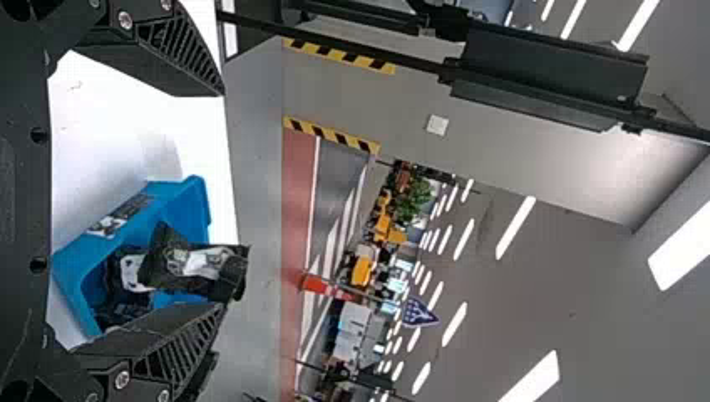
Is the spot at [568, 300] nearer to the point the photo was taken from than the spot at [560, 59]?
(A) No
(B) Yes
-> A
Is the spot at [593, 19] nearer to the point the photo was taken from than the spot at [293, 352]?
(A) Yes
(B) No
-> A
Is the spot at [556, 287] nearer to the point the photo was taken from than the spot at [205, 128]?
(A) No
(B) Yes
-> A
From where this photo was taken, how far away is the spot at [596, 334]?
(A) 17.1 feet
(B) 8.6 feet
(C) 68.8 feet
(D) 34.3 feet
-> B
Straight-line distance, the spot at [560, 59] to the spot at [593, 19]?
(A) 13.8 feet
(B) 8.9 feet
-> A
